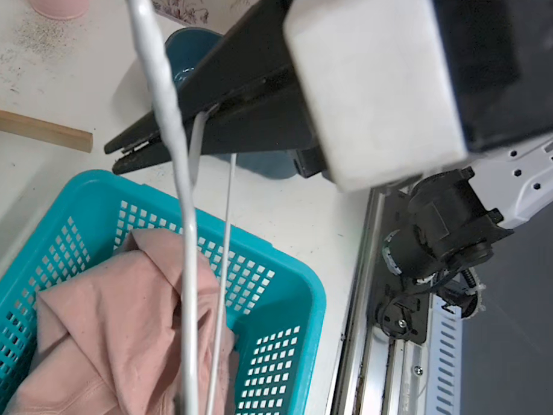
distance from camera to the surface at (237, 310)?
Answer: ~44.4 cm
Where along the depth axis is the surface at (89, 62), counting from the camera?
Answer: ~56.6 cm
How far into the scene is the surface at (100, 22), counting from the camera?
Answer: ~61.4 cm
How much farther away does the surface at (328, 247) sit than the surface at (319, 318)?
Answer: ~18.0 cm
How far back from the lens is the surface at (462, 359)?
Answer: ~53.6 cm
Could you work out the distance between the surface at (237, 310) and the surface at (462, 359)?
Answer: ~28.1 cm
